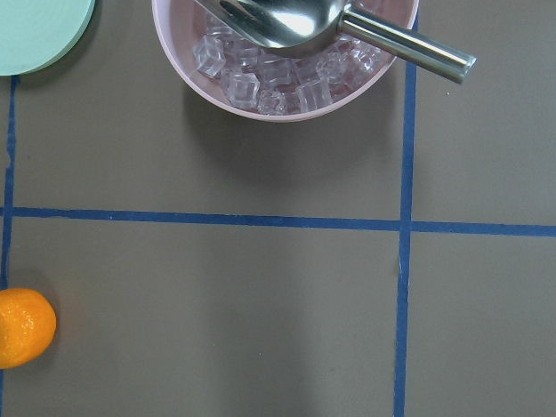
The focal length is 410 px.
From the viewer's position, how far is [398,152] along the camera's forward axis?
1.277 ft

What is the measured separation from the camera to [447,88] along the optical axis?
1.267 feet

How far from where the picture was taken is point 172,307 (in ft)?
1.341

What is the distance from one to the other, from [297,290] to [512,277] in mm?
199

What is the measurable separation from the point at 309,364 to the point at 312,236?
0.403 feet

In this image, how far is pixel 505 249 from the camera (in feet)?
1.240

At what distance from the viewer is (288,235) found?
398mm

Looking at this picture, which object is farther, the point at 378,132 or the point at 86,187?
the point at 86,187

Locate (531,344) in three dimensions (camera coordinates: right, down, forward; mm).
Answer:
(232, 125, 374)

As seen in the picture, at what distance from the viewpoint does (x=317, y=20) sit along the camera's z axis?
291 mm

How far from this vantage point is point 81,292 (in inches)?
16.48

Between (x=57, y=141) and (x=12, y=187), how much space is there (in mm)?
68

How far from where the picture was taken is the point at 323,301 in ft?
1.291

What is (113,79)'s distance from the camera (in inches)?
16.55

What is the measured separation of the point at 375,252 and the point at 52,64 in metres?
0.380

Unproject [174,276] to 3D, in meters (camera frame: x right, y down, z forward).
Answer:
(-0.103, 0.068, 0.409)

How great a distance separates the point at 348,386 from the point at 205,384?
0.138 m

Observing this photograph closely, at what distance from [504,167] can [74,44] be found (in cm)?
43.7

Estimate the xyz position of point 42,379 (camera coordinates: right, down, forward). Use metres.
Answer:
(-0.242, 0.175, 0.421)
